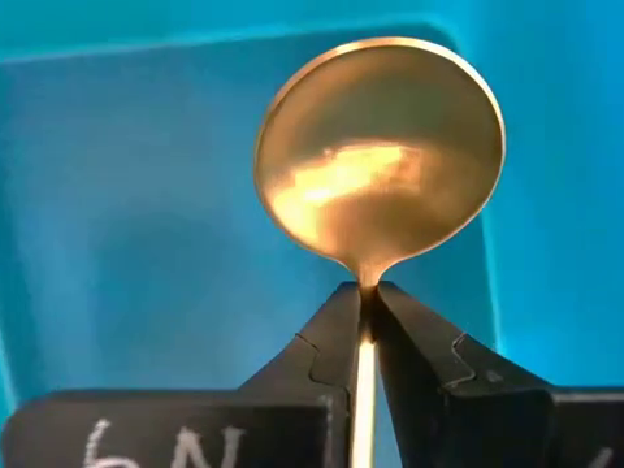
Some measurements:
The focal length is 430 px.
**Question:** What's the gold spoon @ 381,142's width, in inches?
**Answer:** 2.3 in or so.

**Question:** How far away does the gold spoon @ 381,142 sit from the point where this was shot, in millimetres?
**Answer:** 107 mm or so.

